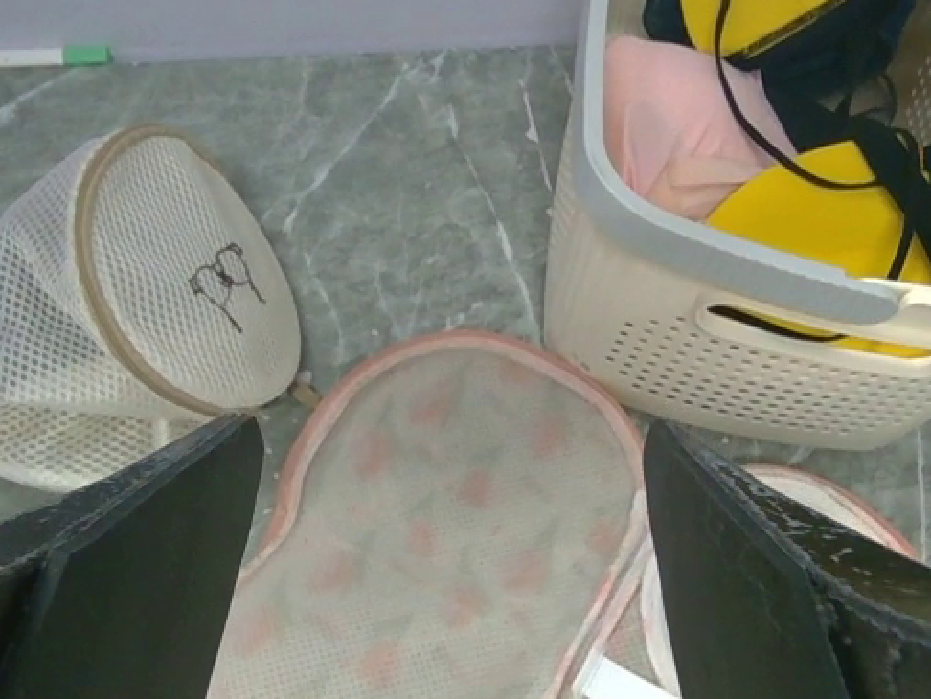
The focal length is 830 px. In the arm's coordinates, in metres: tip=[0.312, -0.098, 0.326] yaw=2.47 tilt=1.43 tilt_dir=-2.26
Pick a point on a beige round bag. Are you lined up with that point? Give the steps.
Beige round bag: pixel (123, 322)
Spot straight below the gripper: (404, 681)
Offset right in the image ≈ -0.139 m
Offset up in the image ≈ 0.136 m
Image right, in the arm's axes = (cos(yaw), sin(yaw)) = (cos(2.47), sin(2.47)) = (-0.783, 0.622)
Image up, in the arm's axes = (-sin(yaw), cos(yaw)) = (-0.622, -0.783)
Move = offset right * image right + offset up * image up = -0.139 * (-0.783, 0.622) + 0.136 * (-0.622, -0.783) = (0.024, -0.193) m
Target = tip + move = (0.312, -0.098) + (0.024, -0.193) = (0.336, -0.291) m
Distance to move = sqrt(0.024^2 + (-0.193)^2) = 0.194 m
Lined up (within 0.02 m)? 0.194 >= 0.02, so no
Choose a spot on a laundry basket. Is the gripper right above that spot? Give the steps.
Laundry basket: pixel (658, 284)
Spot straight below the gripper: (404, 681)
Offset right in the image ≈ 0.102 m
Offset up in the image ≈ 0.154 m
Image right, in the arm's axes = (cos(yaw), sin(yaw)) = (cos(2.47), sin(2.47)) = (-0.783, 0.622)
Image up, in the arm's axes = (-sin(yaw), cos(yaw)) = (-0.622, -0.783)
Move = offset right * image right + offset up * image up = 0.102 * (-0.783, 0.622) + 0.154 * (-0.622, -0.783) = (-0.176, -0.057) m
Target = tip + move = (0.312, -0.098) + (-0.176, -0.057) = (0.136, -0.155) m
Distance to move = sqrt((-0.176)^2 + (-0.057)^2) = 0.185 m
Lined up (within 0.02 m)? 0.185 >= 0.02, so no
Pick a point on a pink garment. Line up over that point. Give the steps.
Pink garment: pixel (686, 156)
Spot straight below the gripper: (404, 681)
Offset right in the image ≈ 0.134 m
Offset up in the image ≈ 0.254 m
Image right, in the arm's axes = (cos(yaw), sin(yaw)) = (cos(2.47), sin(2.47)) = (-0.783, 0.622)
Image up, in the arm's axes = (-sin(yaw), cos(yaw)) = (-0.622, -0.783)
Move = offset right * image right + offset up * image up = 0.134 * (-0.783, 0.622) + 0.254 * (-0.622, -0.783) = (-0.263, -0.116) m
Target = tip + move = (0.312, -0.098) + (-0.263, -0.116) = (0.049, -0.214) m
Distance to move = sqrt((-0.263)^2 + (-0.116)^2) = 0.287 m
Already lined up (within 0.02 m)? 0.287 >= 0.02, so no
